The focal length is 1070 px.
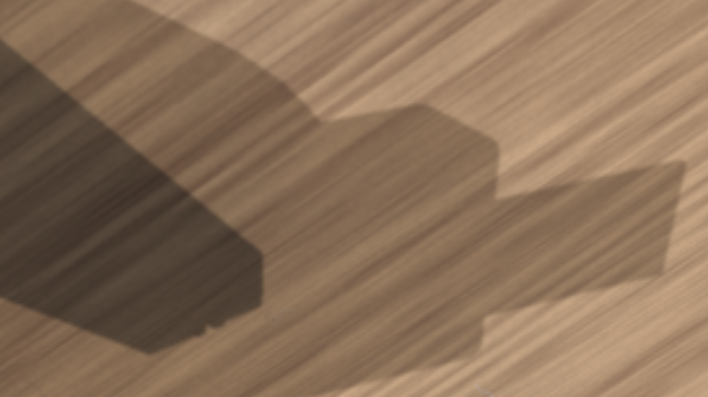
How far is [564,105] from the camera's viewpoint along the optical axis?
0.116m

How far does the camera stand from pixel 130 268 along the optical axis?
11.3cm

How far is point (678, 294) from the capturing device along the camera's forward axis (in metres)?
0.141

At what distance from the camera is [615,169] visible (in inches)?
4.88

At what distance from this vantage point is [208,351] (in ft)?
0.403

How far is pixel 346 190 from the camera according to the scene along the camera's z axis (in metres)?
0.115

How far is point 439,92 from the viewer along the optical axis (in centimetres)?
11.0

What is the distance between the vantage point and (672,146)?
4.90 inches

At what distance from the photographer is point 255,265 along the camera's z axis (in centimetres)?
11.7
